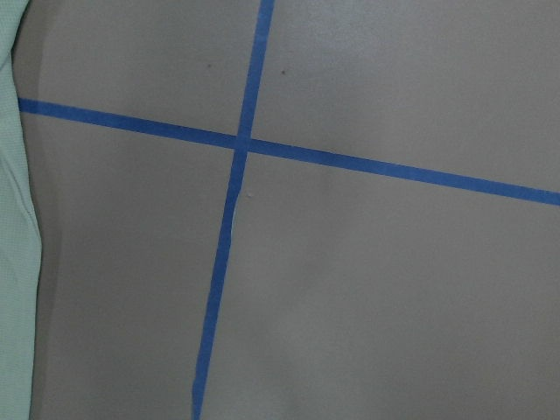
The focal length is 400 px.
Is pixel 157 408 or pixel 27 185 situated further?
pixel 157 408

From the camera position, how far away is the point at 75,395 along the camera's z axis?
0.306 metres

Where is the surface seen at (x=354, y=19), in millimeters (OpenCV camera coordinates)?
(55, -141, 302)

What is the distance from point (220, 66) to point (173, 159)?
0.076 metres

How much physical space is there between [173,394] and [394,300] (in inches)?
7.28

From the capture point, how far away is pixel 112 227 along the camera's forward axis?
0.300 m

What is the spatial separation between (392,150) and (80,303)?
262 mm

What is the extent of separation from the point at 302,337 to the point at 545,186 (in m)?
0.226

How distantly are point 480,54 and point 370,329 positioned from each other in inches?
8.99

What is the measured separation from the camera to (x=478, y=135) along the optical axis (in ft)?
1.028

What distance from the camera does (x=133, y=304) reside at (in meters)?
0.305

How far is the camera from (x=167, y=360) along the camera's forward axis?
0.309m

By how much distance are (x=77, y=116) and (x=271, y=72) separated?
14.6cm

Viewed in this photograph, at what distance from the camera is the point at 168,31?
11.60 inches

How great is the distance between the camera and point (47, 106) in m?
0.293

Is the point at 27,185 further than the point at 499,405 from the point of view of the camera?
No

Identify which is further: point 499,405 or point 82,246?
point 499,405

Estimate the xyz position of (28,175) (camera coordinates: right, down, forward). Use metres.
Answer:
(-0.185, -0.024, 0.295)

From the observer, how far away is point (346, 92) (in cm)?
30.5

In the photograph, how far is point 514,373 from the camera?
0.327m

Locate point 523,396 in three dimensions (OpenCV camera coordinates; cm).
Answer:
(19.8, 15.4, 32.9)
